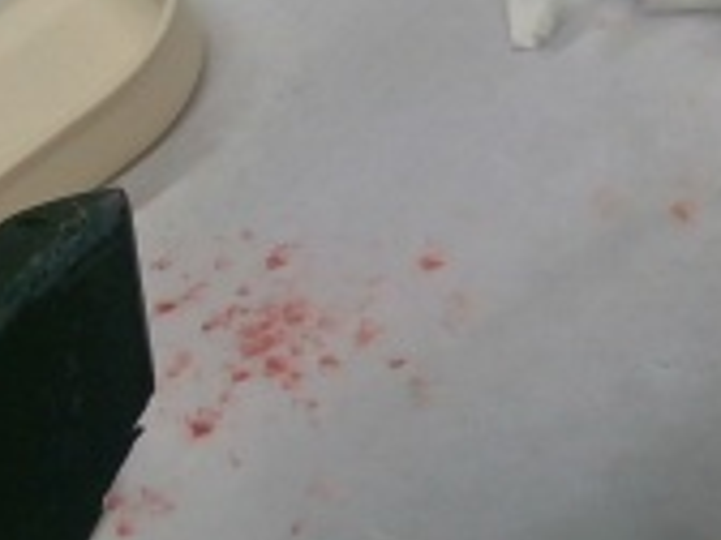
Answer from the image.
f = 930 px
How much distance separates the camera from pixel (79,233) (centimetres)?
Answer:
~9.8 centimetres.
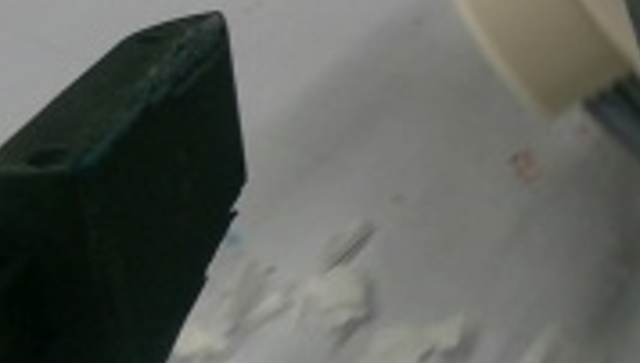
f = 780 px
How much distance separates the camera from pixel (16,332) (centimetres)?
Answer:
~7.9 centimetres.
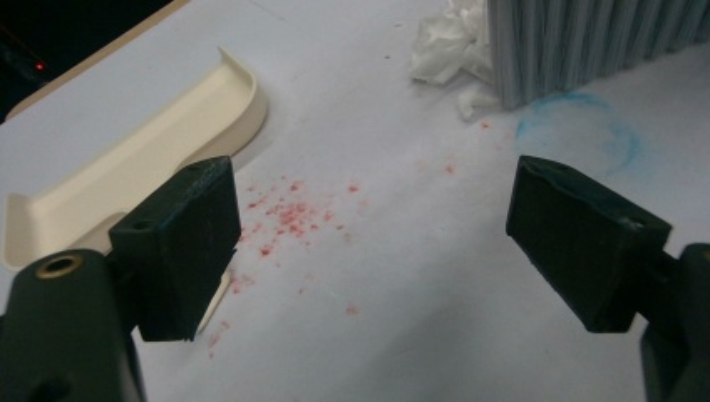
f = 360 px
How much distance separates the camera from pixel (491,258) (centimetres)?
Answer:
~13.6 centimetres.
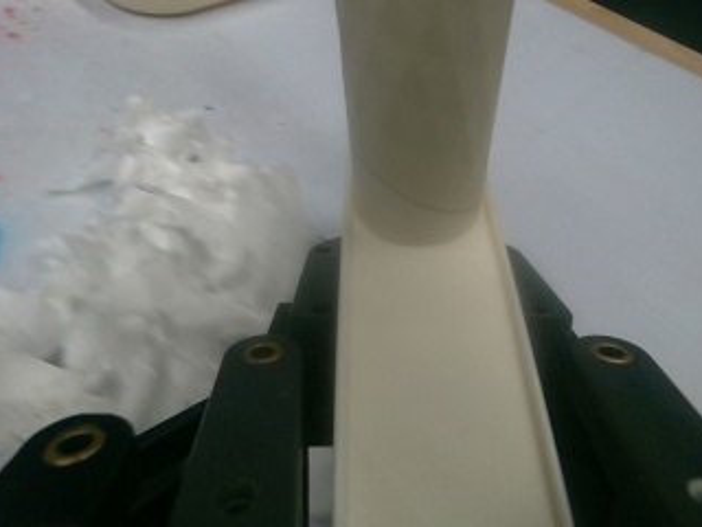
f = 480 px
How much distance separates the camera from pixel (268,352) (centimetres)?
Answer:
~7.6 centimetres.
